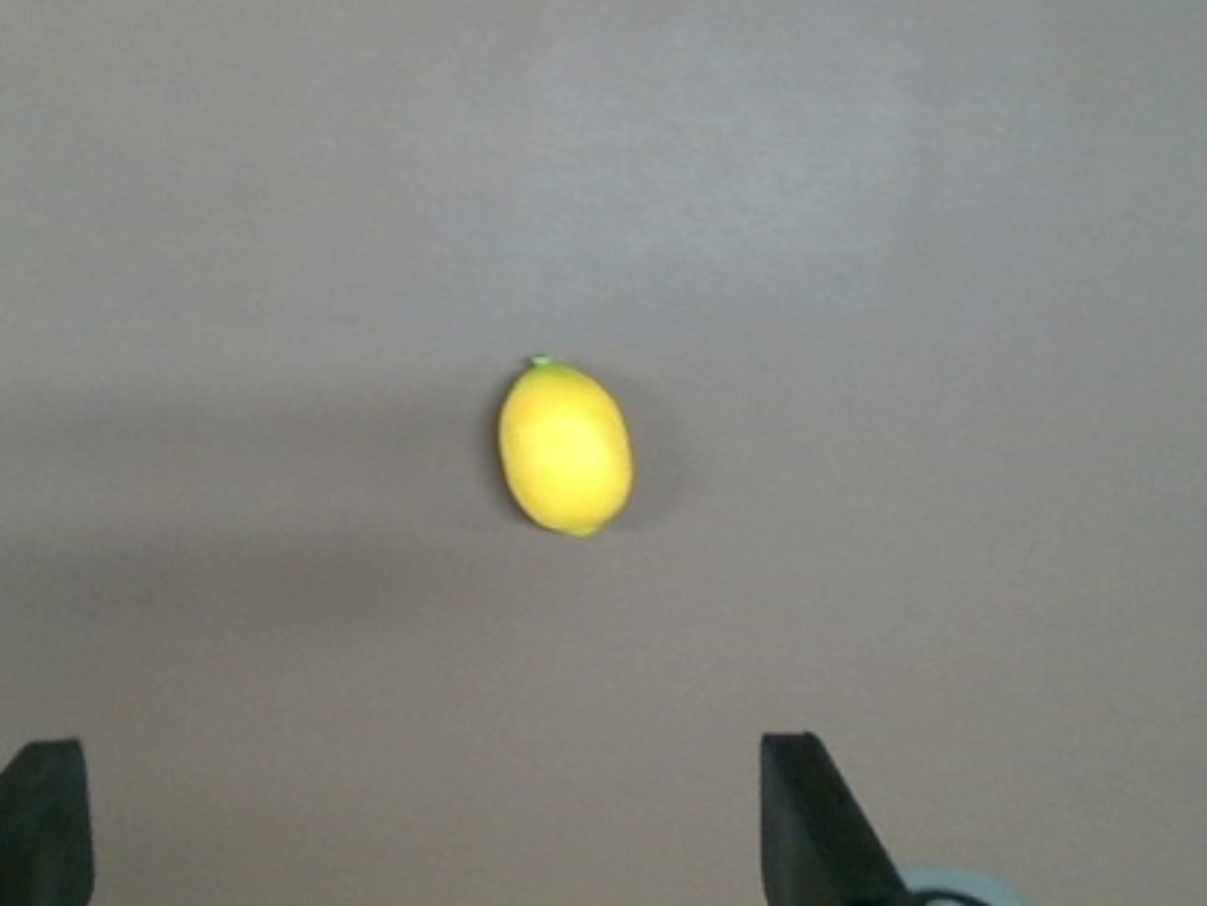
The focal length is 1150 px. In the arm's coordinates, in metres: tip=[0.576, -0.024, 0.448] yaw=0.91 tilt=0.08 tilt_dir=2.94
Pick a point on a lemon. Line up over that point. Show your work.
Lemon: pixel (559, 426)
Where the gripper would land: (505, 423)
Error right in the picture ~ 0.027 m
Error up in the picture ~ -0.001 m
Picture right, in the arm's axes = (cos(yaw), sin(yaw)) = (cos(0.91), sin(0.91)) = (0.614, 0.790)
Picture up, in the arm's axes = (-sin(yaw), cos(yaw)) = (-0.790, 0.614)
Move = error right * picture right + error up * picture up = 0.027 * (0.614, 0.790) + (-0.001) * (-0.790, 0.614) = (0.017, 0.021) m
New position = tip + move = (0.576, -0.024) + (0.017, 0.021) = (0.593, -0.003) m
Distance to move = sqrt(0.017**2 + 0.021**2) = 0.027 m
Lined up to begin with (within 0.02 m)? 0.027 >= 0.02, so no
